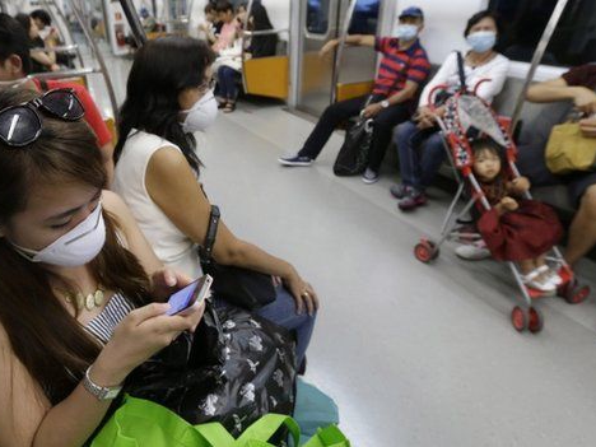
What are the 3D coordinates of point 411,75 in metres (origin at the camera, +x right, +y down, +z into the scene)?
(0.99, -1.30, 3.81)

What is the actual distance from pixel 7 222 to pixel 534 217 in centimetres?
230

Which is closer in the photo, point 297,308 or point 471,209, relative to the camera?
point 297,308

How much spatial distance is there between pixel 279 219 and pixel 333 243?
20.3 inches

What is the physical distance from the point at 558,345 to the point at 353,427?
1130mm

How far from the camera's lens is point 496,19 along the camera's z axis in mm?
3157

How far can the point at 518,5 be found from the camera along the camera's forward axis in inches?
131

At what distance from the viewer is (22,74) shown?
2144mm

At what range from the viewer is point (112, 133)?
282cm

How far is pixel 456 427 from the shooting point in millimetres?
1716

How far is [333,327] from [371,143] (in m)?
2.11

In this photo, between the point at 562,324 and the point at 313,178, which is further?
the point at 313,178

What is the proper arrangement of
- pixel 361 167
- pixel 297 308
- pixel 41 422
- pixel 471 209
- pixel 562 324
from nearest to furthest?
pixel 41 422 → pixel 297 308 → pixel 562 324 → pixel 471 209 → pixel 361 167

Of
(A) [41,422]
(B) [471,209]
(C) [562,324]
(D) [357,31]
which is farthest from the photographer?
(D) [357,31]

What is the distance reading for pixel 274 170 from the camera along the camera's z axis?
13.7 feet

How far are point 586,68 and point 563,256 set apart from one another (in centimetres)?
117

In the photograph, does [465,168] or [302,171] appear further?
[302,171]

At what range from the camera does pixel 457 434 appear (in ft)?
5.54

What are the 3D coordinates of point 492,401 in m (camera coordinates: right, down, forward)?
(0.81, 0.74, 1.82)

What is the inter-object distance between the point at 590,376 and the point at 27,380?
2178 millimetres

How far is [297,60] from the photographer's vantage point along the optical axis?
231 inches

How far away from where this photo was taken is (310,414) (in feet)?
4.85

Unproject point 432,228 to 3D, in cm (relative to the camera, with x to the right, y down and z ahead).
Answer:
(97, 4, 315)
